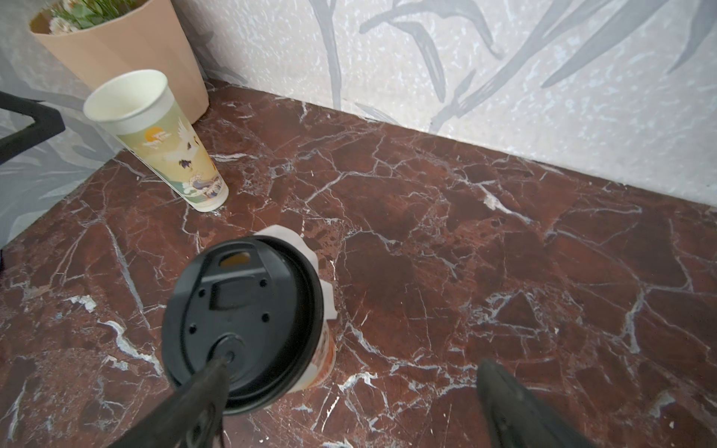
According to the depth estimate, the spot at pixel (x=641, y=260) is 306 mm from the camera.
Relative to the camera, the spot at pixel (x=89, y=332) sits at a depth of 323 mm.
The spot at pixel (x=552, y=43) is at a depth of 317 mm.
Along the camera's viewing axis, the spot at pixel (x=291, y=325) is 122 mm out.
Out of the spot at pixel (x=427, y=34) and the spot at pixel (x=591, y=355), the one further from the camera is the spot at pixel (x=427, y=34).
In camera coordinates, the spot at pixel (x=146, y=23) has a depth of 386 mm.
